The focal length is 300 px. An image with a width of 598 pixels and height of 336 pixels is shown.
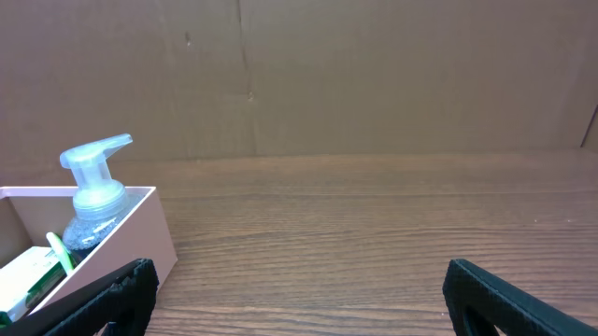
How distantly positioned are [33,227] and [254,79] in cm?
39.7

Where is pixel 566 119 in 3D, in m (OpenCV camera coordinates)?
(0.521, -0.092, 0.578)

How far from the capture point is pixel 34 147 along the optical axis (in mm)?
656

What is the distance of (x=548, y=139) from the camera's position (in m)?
0.60

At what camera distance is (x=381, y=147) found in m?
0.62

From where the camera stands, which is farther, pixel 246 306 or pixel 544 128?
pixel 544 128

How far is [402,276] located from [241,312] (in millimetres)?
175

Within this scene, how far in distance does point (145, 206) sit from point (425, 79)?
1.668 ft

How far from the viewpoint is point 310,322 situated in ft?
0.94

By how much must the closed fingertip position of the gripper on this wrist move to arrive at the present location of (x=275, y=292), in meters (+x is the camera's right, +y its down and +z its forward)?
(-0.022, 0.099, 0.226)

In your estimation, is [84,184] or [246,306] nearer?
[84,184]

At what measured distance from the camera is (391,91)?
57.1 centimetres

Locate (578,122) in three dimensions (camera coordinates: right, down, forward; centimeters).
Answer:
(54.7, -8.5, 58.1)

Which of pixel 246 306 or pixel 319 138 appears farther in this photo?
pixel 319 138

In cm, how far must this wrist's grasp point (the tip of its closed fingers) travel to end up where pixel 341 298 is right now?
24.2

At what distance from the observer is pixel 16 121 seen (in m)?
0.63

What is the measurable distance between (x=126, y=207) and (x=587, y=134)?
0.80 metres

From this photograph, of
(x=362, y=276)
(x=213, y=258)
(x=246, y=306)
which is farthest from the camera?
(x=213, y=258)

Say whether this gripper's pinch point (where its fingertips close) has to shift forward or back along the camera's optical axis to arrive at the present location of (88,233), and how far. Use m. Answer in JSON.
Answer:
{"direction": "forward", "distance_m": 0.163}

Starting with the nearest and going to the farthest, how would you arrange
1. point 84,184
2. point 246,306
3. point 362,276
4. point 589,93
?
point 84,184 < point 246,306 < point 362,276 < point 589,93

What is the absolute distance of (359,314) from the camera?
29.3 centimetres

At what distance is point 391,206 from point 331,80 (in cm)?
26.0

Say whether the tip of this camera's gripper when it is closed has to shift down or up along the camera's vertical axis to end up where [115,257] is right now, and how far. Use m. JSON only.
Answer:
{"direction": "down", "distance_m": 0.043}

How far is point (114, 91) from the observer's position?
1.945 feet

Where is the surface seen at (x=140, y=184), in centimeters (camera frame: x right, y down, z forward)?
(-28.6, 3.2, 55.5)

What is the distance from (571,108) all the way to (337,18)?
1.558ft

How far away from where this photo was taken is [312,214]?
0.45m
